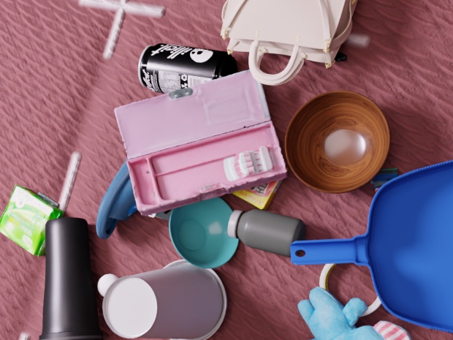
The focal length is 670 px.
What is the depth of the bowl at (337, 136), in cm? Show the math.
Edge pixels: (284, 142), (390, 142)
Actual size ≈ 15.4 cm
Apparent size = 390 - 284 = 106 px
Depth = focal length · actual size / apparent size = 670 · 15.4 / 106 = 97.3 cm
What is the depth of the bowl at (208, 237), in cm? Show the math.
Edge pixels: (207, 199), (207, 268)
Actual size ≈ 10.9 cm
Apparent size = 268 - 199 = 69 px
Depth = focal length · actual size / apparent size = 670 · 10.9 / 69 = 105.8 cm
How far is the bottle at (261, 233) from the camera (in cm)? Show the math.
Edge pixels: (229, 218), (304, 238)
Actual size ≈ 11.7 cm
Apparent size = √((304 - 229)² + (238 - 218)²) = 78 px
Depth = focal length · actual size / apparent size = 670 · 11.7 / 78 = 100.5 cm
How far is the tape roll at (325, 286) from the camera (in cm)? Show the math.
Edge pixels: (321, 269), (376, 310)
Actual size ≈ 9.9 cm
Apparent size = √((376 - 321)² + (310 - 269)²) = 69 px
Depth = focal length · actual size / apparent size = 670 · 9.9 / 69 = 96.1 cm
